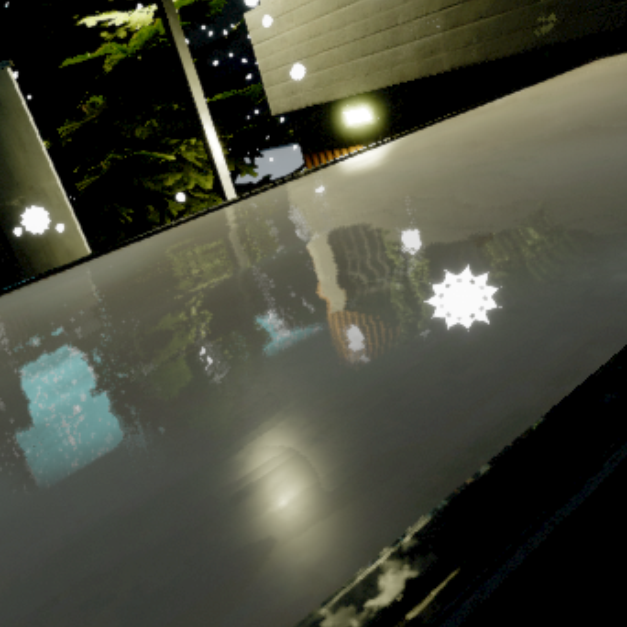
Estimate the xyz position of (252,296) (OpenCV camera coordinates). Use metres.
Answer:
(-0.19, -0.05, 1.78)

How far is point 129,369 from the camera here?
1445mm

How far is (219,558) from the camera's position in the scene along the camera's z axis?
2.49 ft

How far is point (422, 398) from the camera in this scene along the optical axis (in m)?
1.04

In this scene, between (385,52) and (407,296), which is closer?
(407,296)

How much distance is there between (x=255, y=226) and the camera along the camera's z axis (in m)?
2.75

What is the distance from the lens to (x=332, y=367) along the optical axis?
3.99ft

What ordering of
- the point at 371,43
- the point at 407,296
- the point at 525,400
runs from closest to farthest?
the point at 525,400, the point at 407,296, the point at 371,43

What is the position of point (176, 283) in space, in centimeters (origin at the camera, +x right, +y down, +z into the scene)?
(-51, -11, 213)

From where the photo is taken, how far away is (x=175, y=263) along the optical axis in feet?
8.03

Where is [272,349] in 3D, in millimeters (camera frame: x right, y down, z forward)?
(-102, 87, 1370)

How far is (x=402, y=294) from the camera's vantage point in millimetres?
1517

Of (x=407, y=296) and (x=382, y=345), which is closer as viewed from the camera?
(x=382, y=345)

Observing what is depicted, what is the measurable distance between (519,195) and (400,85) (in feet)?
20.5

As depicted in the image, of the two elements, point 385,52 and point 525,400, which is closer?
point 525,400

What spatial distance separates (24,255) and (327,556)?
747cm

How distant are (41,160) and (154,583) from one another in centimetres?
754

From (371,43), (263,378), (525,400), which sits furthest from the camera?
(371,43)

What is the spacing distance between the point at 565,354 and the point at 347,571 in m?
0.59

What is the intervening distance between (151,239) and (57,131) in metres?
7.26

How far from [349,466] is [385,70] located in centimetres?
756

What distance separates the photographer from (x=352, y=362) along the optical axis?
4.00 ft

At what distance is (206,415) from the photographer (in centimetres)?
113
